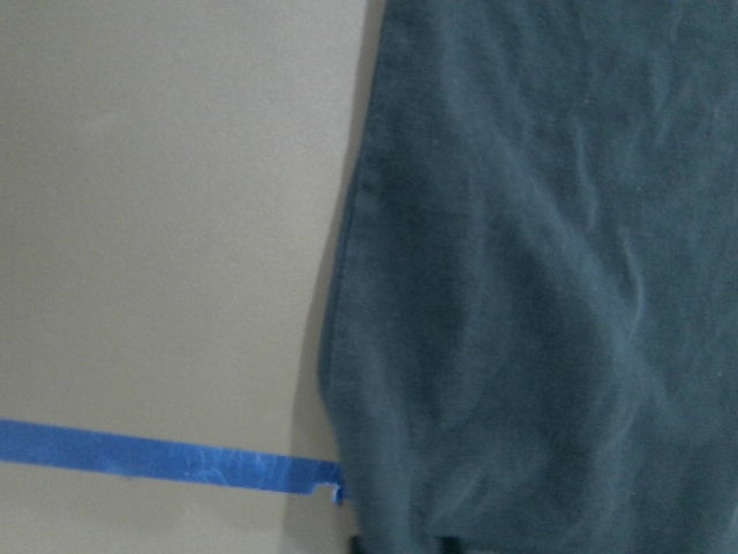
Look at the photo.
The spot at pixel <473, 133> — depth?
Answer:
5.9 inches.
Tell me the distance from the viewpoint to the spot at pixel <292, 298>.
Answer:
5.6 inches.
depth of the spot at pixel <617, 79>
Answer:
6.3 inches.
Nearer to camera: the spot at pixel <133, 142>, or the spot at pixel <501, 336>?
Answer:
The spot at pixel <133, 142>.
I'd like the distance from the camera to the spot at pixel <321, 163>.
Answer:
5.5 inches.
